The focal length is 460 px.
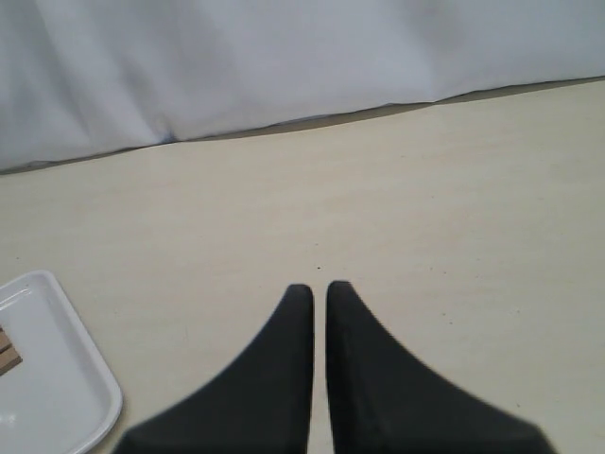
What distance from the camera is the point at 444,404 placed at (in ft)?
0.206

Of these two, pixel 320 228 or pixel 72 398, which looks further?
pixel 320 228

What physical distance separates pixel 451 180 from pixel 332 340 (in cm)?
45.1

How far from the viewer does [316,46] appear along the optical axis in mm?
619

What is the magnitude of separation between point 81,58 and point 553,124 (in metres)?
0.609

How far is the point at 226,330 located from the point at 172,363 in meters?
0.048

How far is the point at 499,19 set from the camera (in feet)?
1.993

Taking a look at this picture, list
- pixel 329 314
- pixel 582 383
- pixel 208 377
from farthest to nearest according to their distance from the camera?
pixel 208 377 > pixel 582 383 > pixel 329 314

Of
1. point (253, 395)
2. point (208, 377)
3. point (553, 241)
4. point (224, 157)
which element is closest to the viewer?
point (253, 395)

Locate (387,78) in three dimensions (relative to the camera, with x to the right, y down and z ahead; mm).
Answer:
(119, -179, 650)

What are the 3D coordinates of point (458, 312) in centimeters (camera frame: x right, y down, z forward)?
(11.9, 7.9, 35.5)

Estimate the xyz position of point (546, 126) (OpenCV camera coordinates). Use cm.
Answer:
(30.3, -10.1, 58.1)

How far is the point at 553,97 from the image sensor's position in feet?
2.117

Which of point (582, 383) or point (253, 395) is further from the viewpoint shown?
point (582, 383)

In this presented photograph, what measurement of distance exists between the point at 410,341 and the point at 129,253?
31.7 cm

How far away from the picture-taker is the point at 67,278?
1.604 ft

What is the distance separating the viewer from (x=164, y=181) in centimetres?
64.5

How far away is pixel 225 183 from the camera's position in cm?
60.7

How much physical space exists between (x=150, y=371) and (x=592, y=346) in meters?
0.314

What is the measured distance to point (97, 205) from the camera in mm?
618

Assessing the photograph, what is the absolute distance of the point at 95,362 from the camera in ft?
1.217

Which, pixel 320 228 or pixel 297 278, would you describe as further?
pixel 320 228

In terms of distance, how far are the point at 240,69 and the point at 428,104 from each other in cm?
28.4
